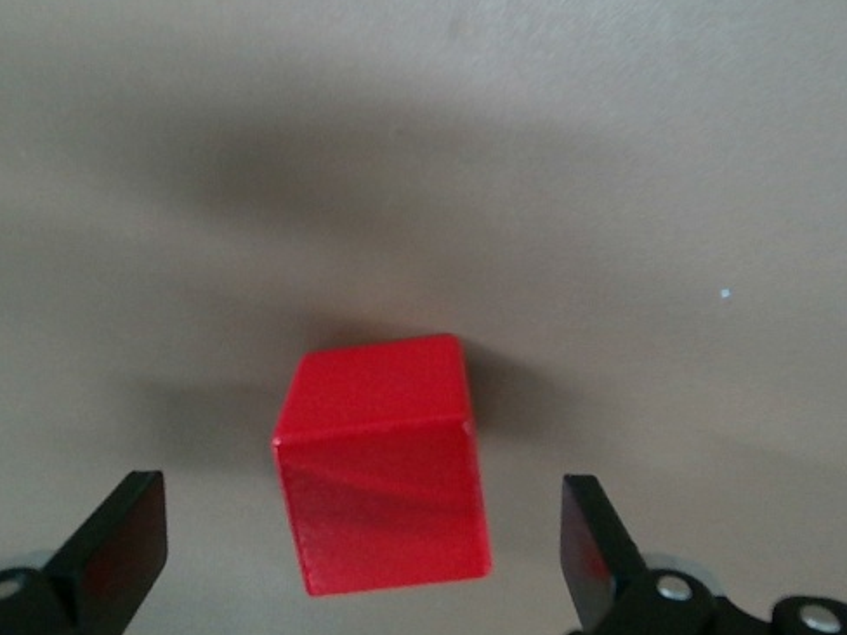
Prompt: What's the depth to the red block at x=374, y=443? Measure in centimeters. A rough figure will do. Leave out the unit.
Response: 16

